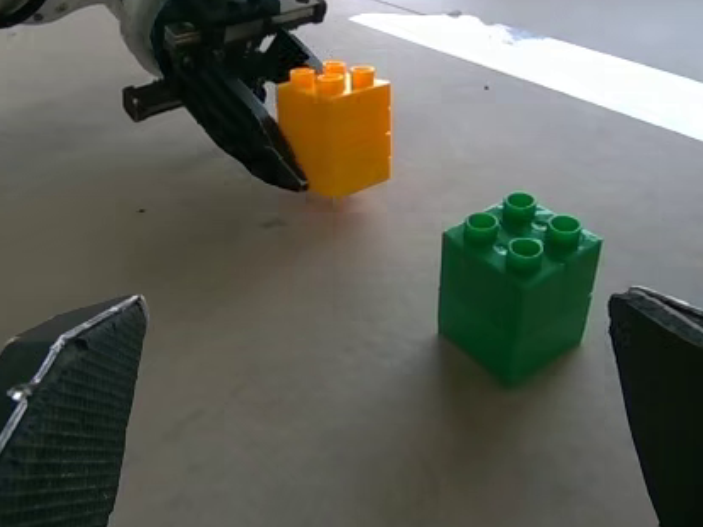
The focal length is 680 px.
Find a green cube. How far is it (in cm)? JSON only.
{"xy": [520, 260], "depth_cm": 17.0}
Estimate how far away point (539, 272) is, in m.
0.173
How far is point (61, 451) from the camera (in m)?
0.073
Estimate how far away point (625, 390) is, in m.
0.096
